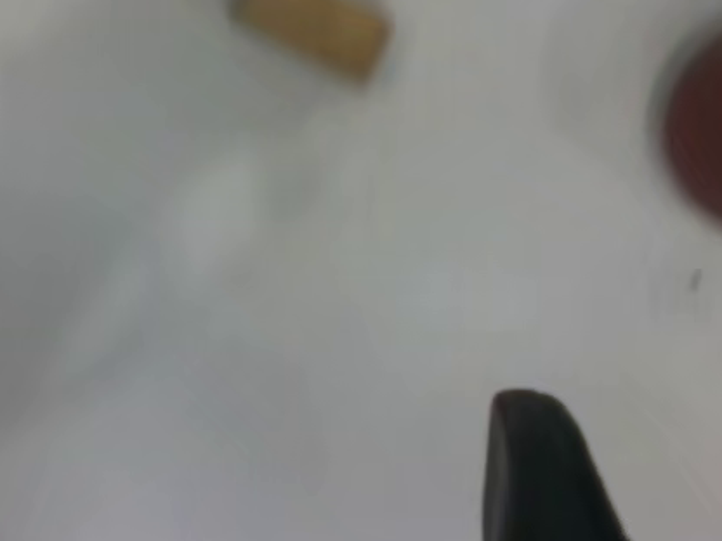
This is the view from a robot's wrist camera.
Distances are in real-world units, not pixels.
line length the spot at (275, 326) to the spot at (91, 503) ... 12.2 centimetres
3D distance between the spot at (63, 278) and the spot at (599, 338) ... 26.5 centimetres
viewer distance to the spot at (290, 49) ... 48.9 centimetres
the spot at (63, 278) distance from viewpoint ... 48.9 centimetres
camera range to the spot at (275, 326) ... 51.2 centimetres
the spot at (290, 49) ↔ the spot at (179, 319) distance ... 13.8 centimetres
depth of the spot at (179, 319) ... 50.3 centimetres
distance from camera to the spot at (91, 503) ... 51.0 centimetres
